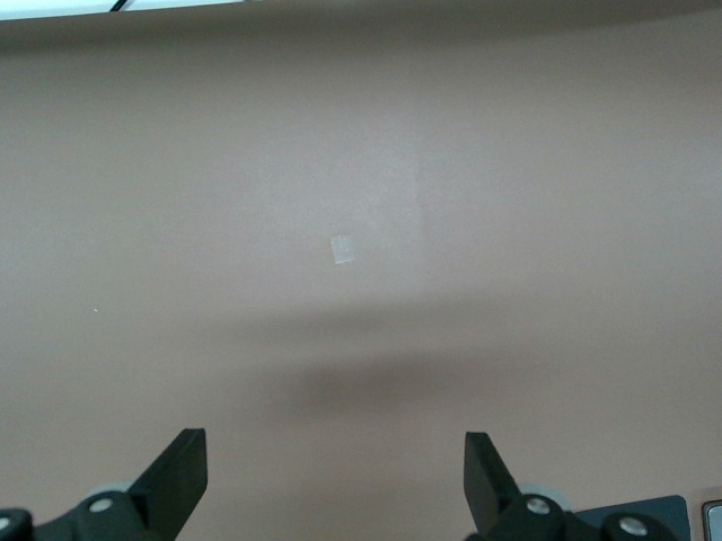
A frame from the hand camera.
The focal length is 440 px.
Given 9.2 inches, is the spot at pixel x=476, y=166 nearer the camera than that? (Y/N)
N.
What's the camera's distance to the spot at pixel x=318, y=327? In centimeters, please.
About 50 centimeters from the camera.
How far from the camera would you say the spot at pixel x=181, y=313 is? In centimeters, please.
It's 50 centimeters away.
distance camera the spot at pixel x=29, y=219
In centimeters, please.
It's roughly 49 centimeters from the lens.
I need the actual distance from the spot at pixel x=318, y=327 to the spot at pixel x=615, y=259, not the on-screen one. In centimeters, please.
About 35 centimeters.
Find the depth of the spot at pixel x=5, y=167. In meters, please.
I'd say 0.49 meters.
